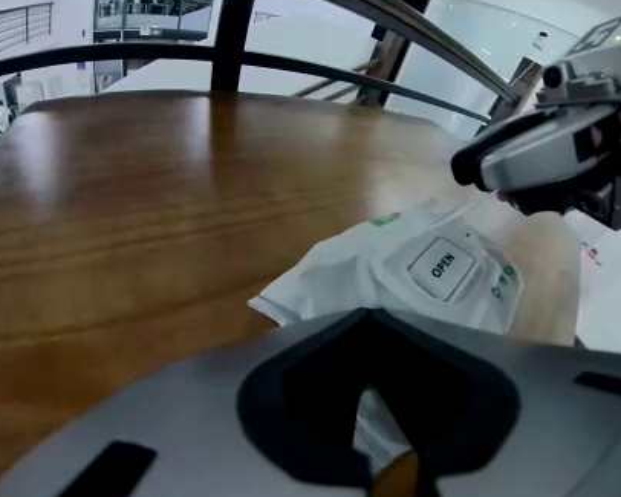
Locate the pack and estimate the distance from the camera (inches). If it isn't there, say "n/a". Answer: (370, 277), 5.0 inches
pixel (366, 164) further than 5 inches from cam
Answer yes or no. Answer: yes
